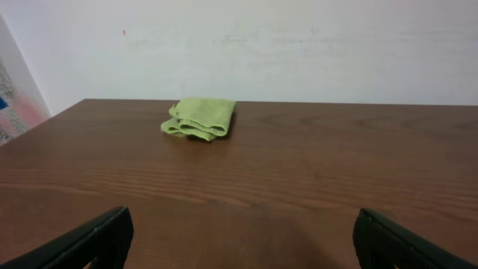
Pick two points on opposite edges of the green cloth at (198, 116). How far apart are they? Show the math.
Real size: about 12.9 cm
Opposite edges: (168, 112), (229, 122)
Size in pixels = sqrt((229 - 168)^2 + (122 - 112)^2) = 62 px
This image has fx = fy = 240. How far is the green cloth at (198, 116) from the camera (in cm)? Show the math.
Distance = focal length * real size / size in pixels = 240 * 12.9 / 62 = 49.9 cm
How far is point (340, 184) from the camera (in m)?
0.353
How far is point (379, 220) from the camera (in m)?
0.080
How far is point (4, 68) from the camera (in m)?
0.689
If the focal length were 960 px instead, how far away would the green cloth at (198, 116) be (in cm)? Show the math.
Distance = focal length * real size / size in pixels = 960 * 12.9 / 62 = 199.7 cm
